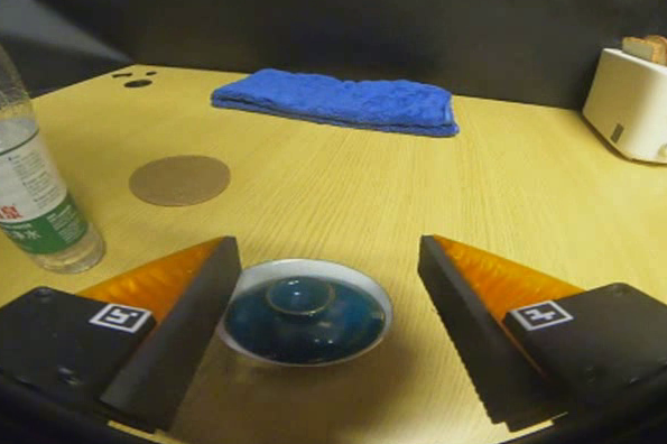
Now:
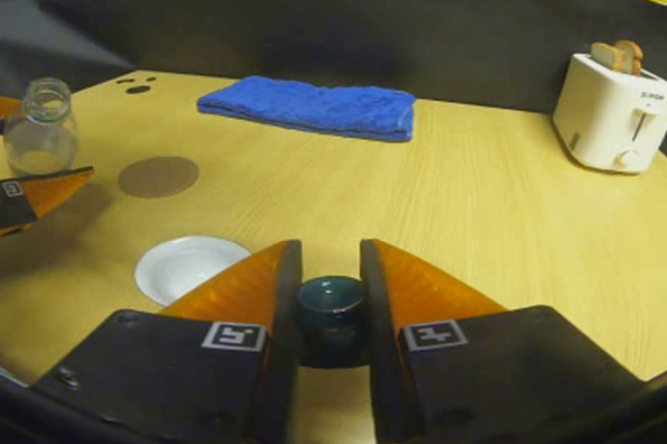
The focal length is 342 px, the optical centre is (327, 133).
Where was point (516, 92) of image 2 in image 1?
[544, 87]
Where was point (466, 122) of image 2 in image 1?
[502, 117]
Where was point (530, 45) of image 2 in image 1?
[561, 40]
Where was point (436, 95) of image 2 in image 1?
[463, 90]
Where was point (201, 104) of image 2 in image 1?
[216, 98]
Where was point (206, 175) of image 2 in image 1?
[240, 175]
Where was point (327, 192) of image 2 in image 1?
[391, 191]
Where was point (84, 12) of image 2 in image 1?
[81, 0]
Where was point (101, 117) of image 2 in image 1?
[101, 112]
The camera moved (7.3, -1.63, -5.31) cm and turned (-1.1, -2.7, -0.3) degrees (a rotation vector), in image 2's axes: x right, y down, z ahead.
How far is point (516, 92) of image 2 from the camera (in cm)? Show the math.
Match in image 1: (544, 87)
Lens distortion: too large to triangulate
Estimated depth ≈ 53.7 cm
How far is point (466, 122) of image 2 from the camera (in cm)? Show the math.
Match in image 1: (502, 117)
Lens distortion: too large to triangulate
Estimated depth ≈ 52.5 cm
